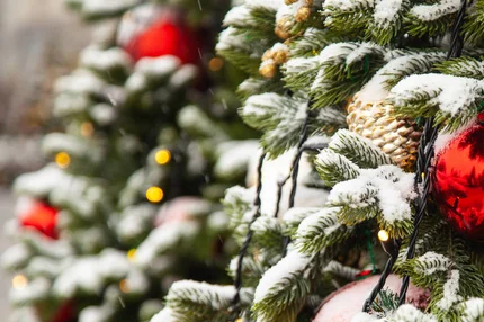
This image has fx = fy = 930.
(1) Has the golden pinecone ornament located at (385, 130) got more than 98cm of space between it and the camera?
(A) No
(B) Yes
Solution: (A) No
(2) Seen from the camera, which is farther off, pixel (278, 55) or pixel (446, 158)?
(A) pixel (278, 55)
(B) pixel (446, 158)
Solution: (A) pixel (278, 55)
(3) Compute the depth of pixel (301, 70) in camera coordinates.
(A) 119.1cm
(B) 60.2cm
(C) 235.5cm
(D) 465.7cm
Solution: (B) 60.2cm
